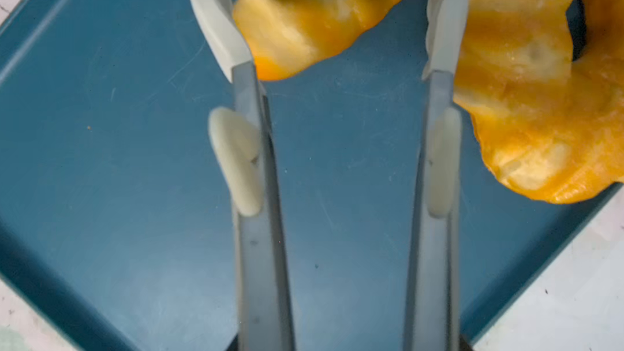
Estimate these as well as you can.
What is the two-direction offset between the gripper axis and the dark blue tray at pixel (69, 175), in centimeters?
To line the gripper up with the dark blue tray at pixel (69, 175) in its own frame, it should move 13.9 cm to the left and 2.5 cm down.
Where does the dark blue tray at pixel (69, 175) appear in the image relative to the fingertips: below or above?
In the image, the dark blue tray at pixel (69, 175) is above the fingertips.
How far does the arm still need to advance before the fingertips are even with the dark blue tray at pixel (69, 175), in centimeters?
The fingertips would draw level with the dark blue tray at pixel (69, 175) after a forward move of 10.8 cm.
